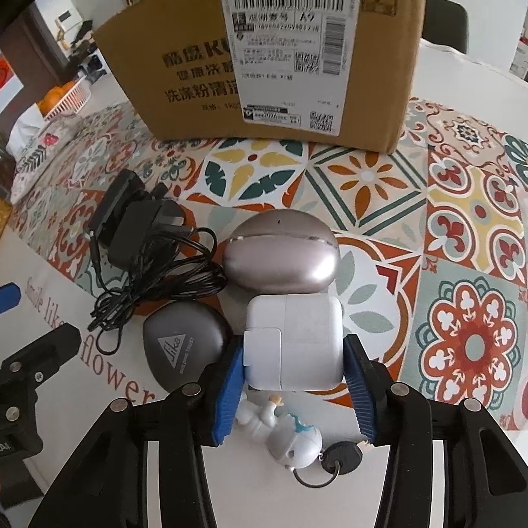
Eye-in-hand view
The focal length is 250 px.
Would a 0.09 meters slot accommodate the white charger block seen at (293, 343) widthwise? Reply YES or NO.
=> YES
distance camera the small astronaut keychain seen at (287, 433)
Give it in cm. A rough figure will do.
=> Roughly 10 centimeters.
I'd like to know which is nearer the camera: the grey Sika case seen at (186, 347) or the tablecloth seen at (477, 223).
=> The grey Sika case is the nearer one.
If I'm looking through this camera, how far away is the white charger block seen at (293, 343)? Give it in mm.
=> I'd estimate 104 millimeters.
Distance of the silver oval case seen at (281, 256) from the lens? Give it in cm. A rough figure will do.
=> Depth: 12 centimeters.
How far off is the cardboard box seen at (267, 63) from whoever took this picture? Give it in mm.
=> It's 112 millimeters away.
